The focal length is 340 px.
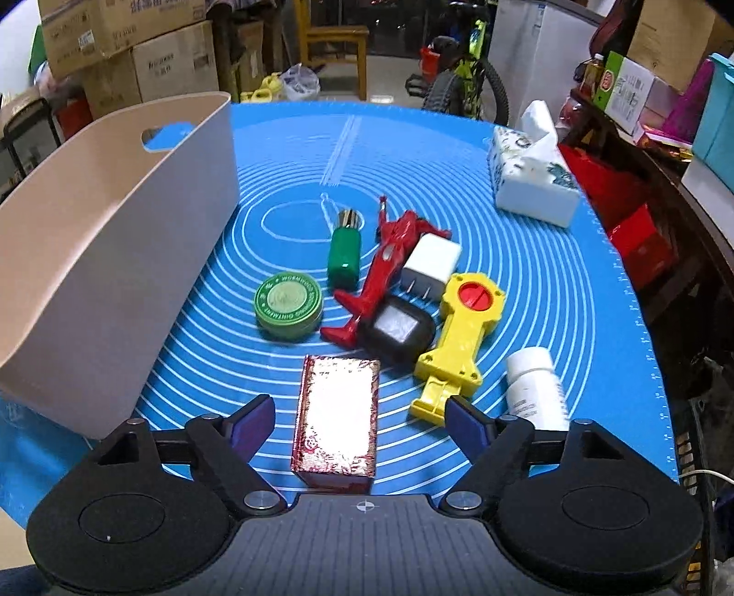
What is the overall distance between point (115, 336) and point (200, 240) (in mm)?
117

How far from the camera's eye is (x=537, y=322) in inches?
10.24

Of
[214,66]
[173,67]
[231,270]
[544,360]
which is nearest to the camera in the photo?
[544,360]

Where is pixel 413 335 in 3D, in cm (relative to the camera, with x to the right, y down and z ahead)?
(3.1, 0.8, 22.1)

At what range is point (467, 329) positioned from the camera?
22.3cm

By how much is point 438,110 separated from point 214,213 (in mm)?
505

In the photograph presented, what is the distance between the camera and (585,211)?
368mm

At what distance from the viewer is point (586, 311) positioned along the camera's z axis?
270 mm

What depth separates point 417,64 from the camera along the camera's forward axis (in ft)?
7.697

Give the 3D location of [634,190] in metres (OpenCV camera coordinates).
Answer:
(0.834, -0.413, 0.757)

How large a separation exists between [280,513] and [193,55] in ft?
4.058

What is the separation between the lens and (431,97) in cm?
55.9

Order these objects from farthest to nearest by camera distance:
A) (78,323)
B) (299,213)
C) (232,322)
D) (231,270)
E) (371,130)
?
(371,130) → (299,213) → (231,270) → (232,322) → (78,323)

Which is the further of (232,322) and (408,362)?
(232,322)

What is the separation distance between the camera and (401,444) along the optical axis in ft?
0.663

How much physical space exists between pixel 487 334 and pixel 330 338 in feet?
0.388

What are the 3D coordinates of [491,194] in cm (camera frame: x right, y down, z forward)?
(14.7, -15.0, 36.2)

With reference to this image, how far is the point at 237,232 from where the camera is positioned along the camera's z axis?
306 mm

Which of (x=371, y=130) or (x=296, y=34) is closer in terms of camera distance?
(x=371, y=130)

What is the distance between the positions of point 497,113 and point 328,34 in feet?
3.369

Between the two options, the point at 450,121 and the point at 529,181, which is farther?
the point at 450,121

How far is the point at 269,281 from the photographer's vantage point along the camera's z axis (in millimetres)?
247

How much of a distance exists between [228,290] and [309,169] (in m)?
0.194
